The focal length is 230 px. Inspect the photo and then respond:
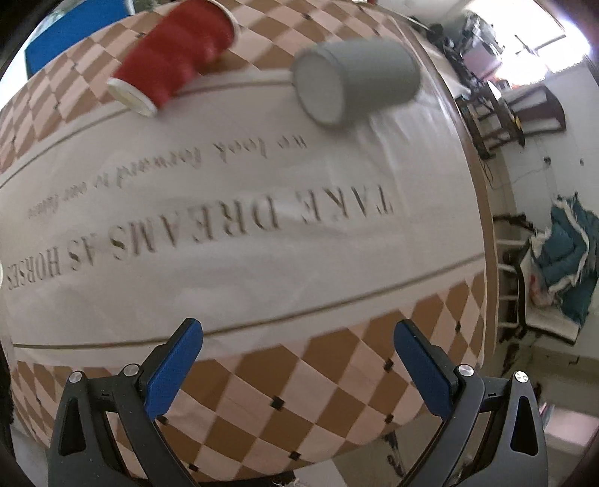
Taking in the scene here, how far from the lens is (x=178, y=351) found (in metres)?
0.08

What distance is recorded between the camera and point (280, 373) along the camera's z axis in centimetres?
18.6

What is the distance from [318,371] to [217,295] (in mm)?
114

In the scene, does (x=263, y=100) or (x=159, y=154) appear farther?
(x=263, y=100)

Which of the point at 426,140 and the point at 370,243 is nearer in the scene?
the point at 370,243

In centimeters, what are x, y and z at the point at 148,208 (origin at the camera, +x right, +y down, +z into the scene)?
(-12.5, -3.9, 16.3)

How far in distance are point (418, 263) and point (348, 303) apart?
93 millimetres

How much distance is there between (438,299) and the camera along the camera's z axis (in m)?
0.23

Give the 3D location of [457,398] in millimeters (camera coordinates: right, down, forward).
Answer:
(54, 48, 52)

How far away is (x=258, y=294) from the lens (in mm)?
184

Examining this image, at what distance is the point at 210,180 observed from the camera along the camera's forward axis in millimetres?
176

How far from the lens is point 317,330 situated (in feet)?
0.64

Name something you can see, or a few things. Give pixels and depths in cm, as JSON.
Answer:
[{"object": "white lettered runner", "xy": [262, 262], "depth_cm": 18.5}]

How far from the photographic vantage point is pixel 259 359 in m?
0.18

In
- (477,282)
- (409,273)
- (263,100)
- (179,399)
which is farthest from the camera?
(477,282)

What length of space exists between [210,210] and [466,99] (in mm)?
2187

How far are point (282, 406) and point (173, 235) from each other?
18.2 cm

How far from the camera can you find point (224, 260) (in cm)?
17.8
